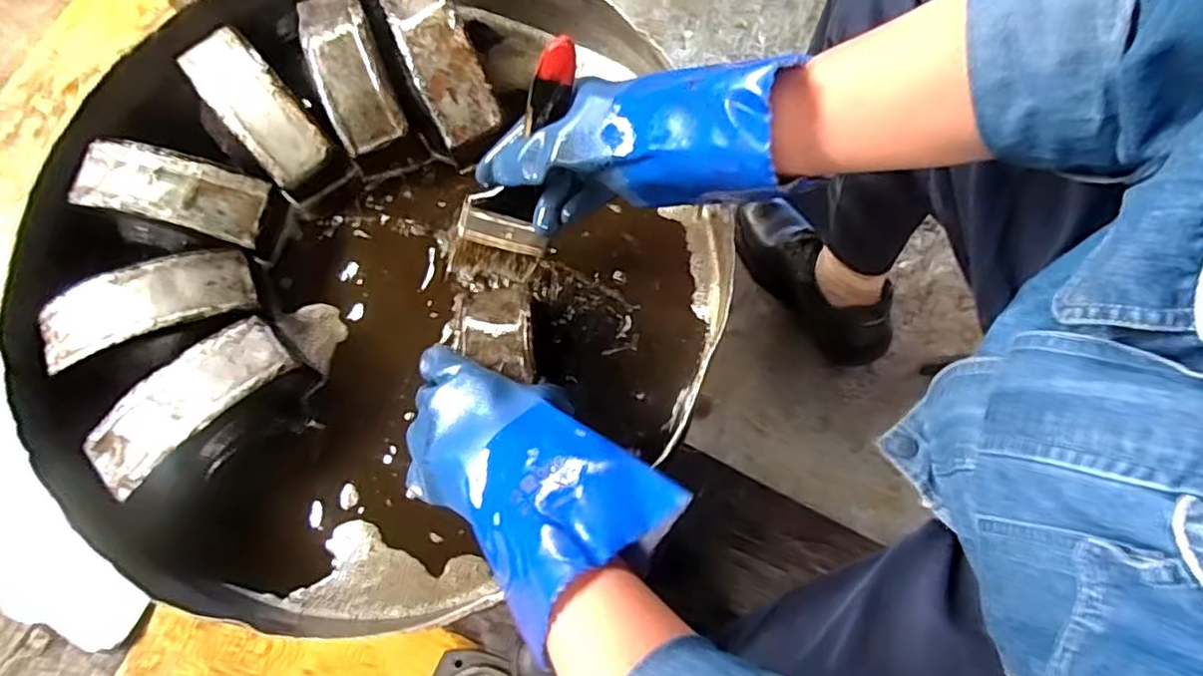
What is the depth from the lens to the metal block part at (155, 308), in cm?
52.3
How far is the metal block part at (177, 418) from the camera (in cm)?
49.8
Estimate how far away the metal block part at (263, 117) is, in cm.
56.9
